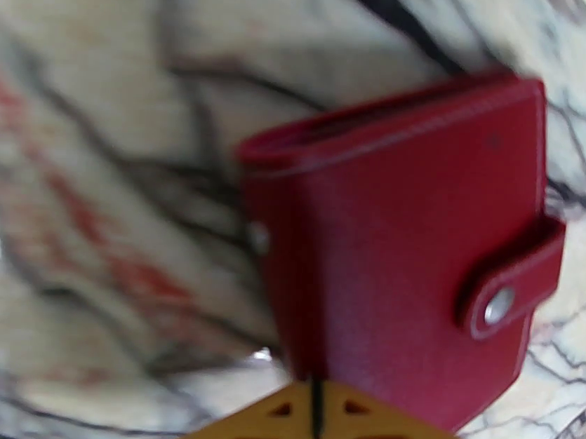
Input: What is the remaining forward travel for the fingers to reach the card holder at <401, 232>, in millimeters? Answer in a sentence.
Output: The card holder at <401, 232> lies ahead of the gripper tips, along the gripper axis, by 11 mm.
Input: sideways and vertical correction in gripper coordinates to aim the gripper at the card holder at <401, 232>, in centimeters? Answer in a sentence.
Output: The sideways and vertical offset from the gripper's axis to the card holder at <401, 232> is 2.2 cm to the right and 3.2 cm up.
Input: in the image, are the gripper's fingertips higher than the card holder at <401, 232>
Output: No.
